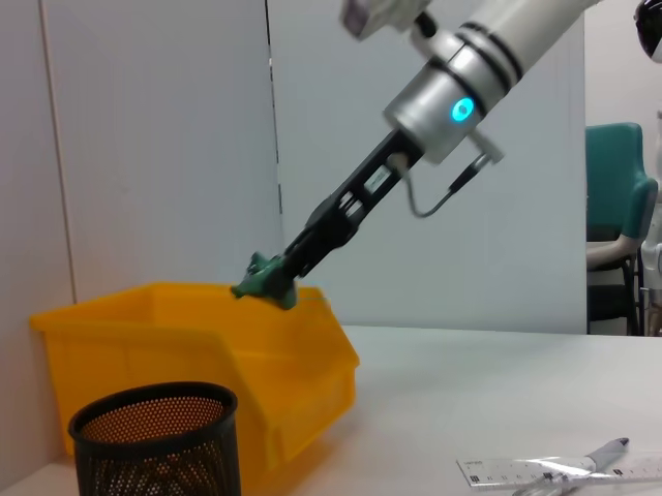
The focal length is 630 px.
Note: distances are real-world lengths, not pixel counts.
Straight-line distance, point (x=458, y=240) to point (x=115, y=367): 49.1 centimeters.
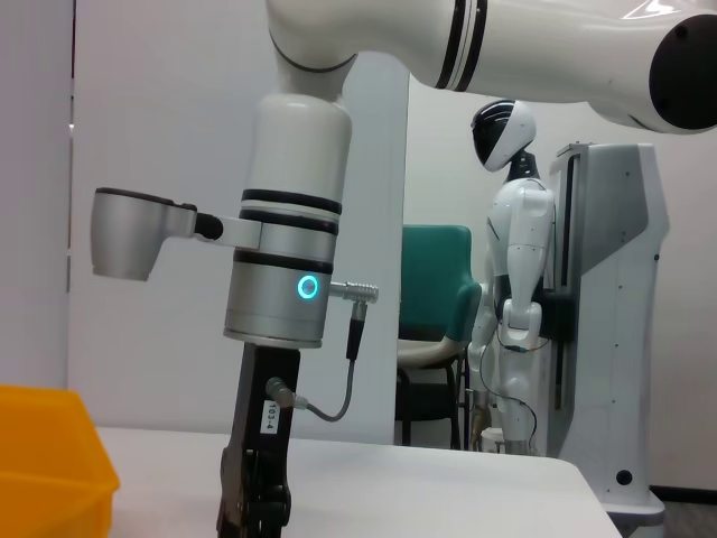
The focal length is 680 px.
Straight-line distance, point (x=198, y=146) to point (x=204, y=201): 6.4 centimeters.
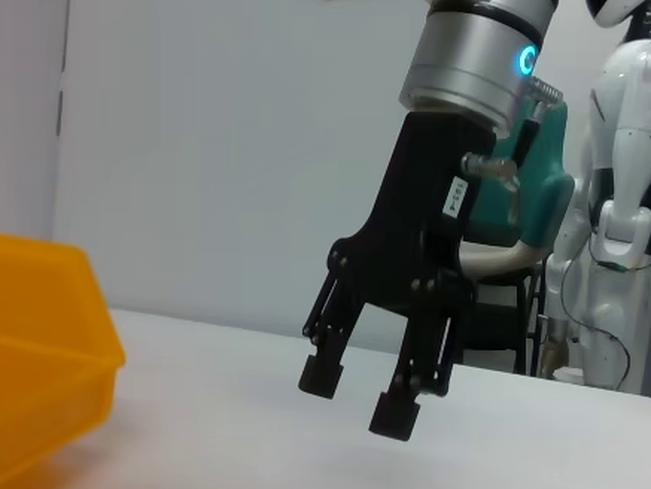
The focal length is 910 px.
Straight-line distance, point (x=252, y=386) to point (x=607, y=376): 137.3 centimeters.
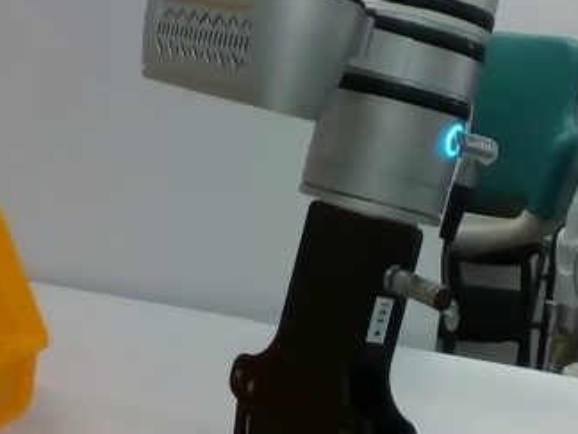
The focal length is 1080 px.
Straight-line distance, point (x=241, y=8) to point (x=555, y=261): 205.2 centimeters.
